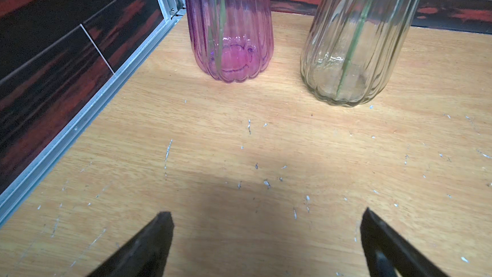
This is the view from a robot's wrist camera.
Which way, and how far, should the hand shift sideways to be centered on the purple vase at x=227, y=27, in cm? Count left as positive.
+3.7
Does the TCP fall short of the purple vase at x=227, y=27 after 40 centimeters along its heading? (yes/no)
No
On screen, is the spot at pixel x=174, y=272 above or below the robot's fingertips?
Below
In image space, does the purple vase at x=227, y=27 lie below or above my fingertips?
Above
